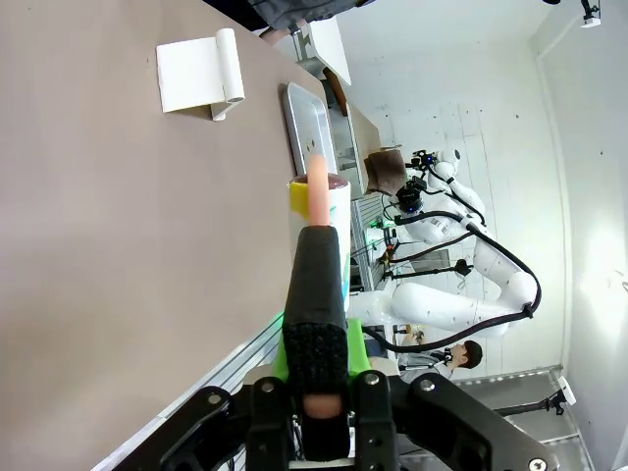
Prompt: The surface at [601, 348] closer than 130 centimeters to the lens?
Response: Nope

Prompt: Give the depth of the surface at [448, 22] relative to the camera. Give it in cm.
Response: About 287.7 centimeters

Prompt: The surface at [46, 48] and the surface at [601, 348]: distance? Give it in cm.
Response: About 380.2 centimeters

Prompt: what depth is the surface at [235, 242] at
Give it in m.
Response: About 0.559 meters

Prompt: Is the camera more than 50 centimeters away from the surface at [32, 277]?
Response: Nope

